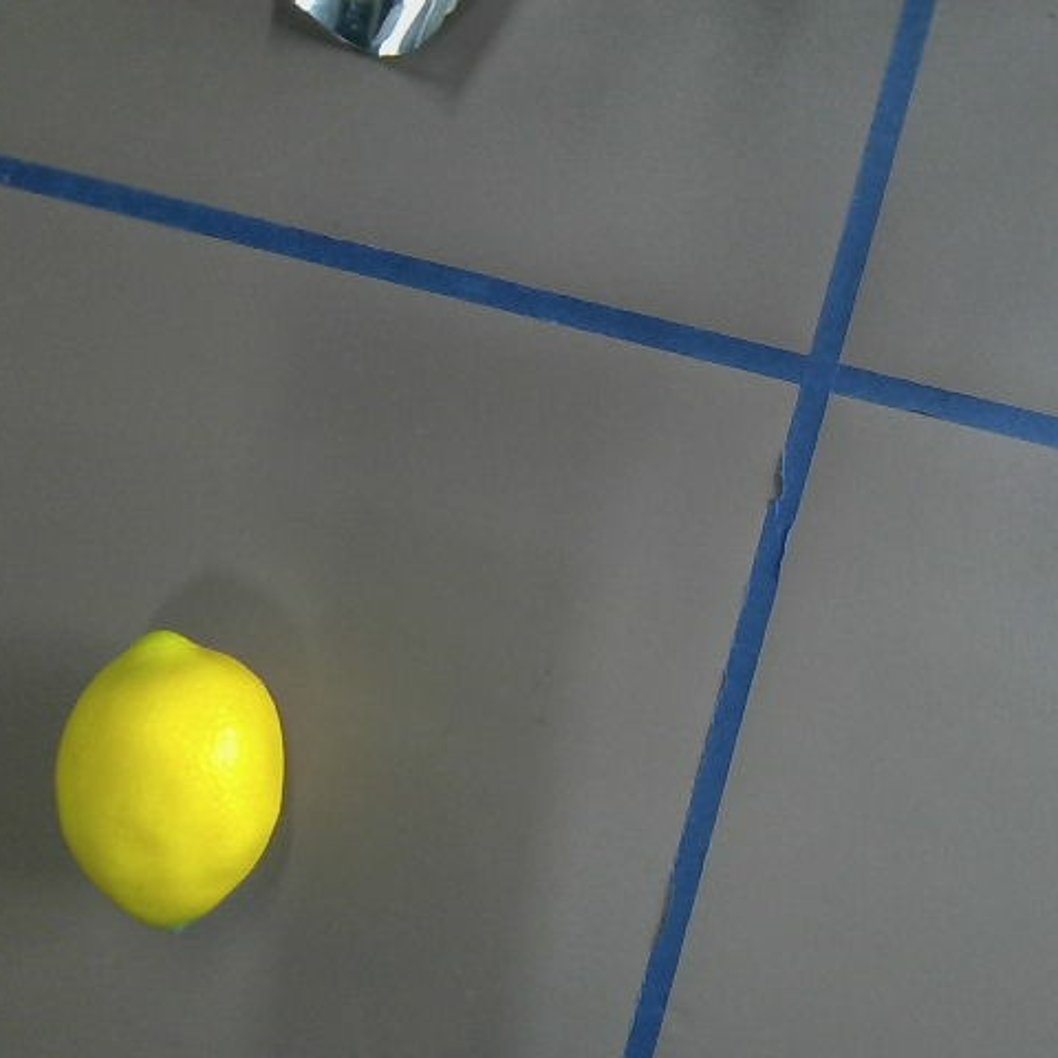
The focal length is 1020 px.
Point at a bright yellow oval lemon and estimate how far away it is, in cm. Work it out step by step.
Pixel: (168, 779)
Edge pixels: (79, 698), (263, 856)
Size in the image = √((263 − 79)² + (856 − 698)²) = 243 px
True size ≈ 7.4 cm
Distance from the camera = focal length × true size ÷ size in the image = 1020 × 7.4 ÷ 243 = 31.1 cm
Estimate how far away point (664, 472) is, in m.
0.346
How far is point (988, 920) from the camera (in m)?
0.349
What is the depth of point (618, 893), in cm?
35.3
